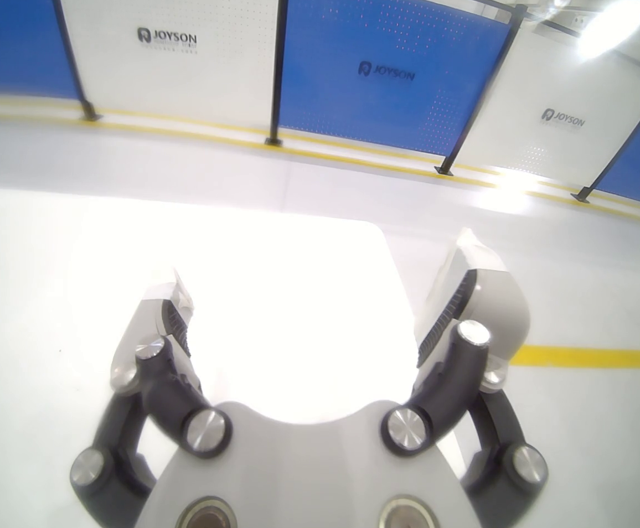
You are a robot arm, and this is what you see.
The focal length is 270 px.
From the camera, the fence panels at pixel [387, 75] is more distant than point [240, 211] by 124 cm.
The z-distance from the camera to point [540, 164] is 210 cm.
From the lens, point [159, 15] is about 141 cm away.
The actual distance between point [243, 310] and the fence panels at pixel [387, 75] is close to 196 cm.
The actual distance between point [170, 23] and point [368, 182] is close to 159 cm.
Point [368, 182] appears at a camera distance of 182 cm.
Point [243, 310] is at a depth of 32 cm.
